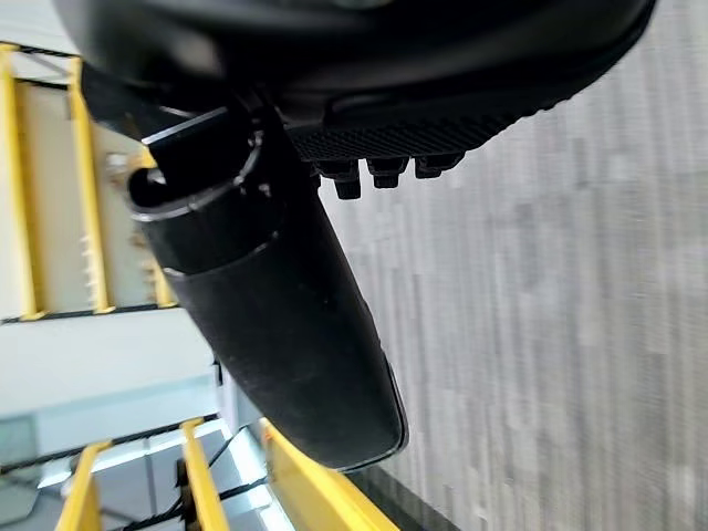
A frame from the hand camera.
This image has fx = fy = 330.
depth of the spot at (505, 100)
[cm]
6.4 centimeters
Please estimate how far the spot at (649, 197) lies from the spot at (458, 311). [cm]
44.1 centimeters
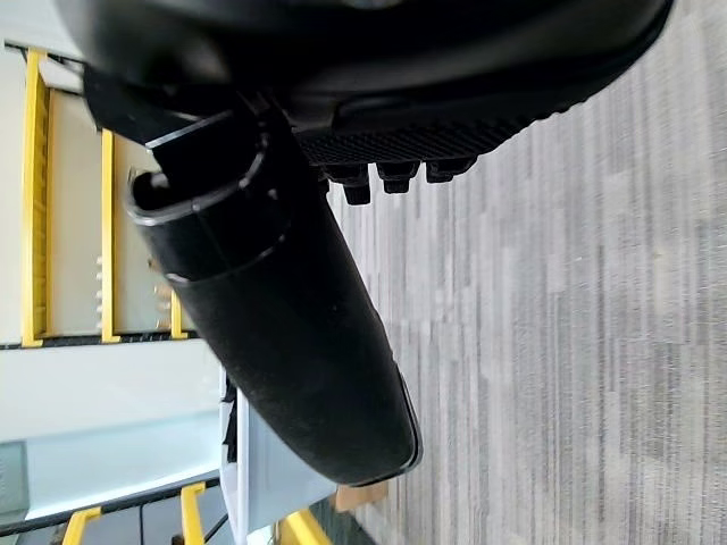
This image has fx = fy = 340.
depth of the spot at (557, 514)
[cm]
65.3 centimeters
Please estimate how far the spot at (168, 40) lies from the spot at (712, 160). [cm]
68.7 centimeters
